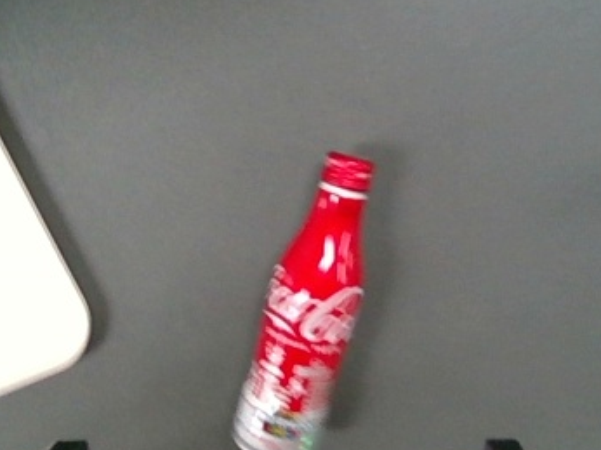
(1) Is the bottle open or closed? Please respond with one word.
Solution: Closed
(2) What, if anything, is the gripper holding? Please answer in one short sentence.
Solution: The gripper does not appear to be holding anything.
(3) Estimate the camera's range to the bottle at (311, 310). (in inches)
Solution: 14.3 inches
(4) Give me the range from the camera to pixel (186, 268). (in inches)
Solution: 16.4 inches
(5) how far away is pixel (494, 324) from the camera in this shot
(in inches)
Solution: 16.1 inches
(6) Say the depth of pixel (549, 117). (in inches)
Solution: 15.0 inches
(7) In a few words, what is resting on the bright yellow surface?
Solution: The surface is grey, not yellow.
